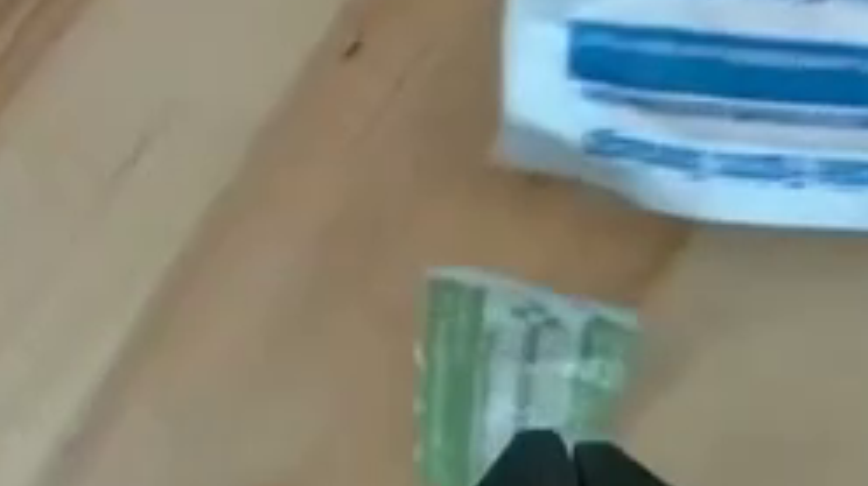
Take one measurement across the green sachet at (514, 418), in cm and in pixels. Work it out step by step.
True size ≈ 2.2 cm
Opposite edges: (417, 399), (609, 438)
Size in the image = √((609 - 417)² + (438 - 399)²) = 196 px
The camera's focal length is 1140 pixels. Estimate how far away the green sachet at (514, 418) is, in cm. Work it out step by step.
Distance = focal length × true size / size in the image = 1140 × 2.2 / 196 = 12.8 cm
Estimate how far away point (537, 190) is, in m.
0.118
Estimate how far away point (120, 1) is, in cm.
11.0
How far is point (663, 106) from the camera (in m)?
0.107
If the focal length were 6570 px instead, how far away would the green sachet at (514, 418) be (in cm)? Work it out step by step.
Distance = focal length × true size / size in the image = 6570 × 2.2 / 196 = 73.7 cm
